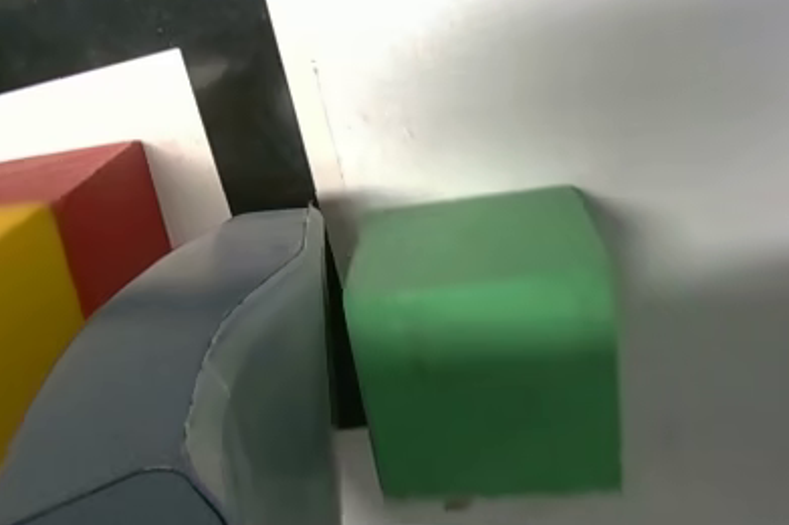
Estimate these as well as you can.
Based on the image, is the green cube located at (483,297) more than 2 centimetres across?

Yes.

Which direction in the image, down or up, should the red cube located at (97,188) be moved toward the green cube located at (483,297)?

Down.

Which horizontal direction does the red cube located at (97,188) take toward the green cube located at (483,297) in this image, right or left?

Right.

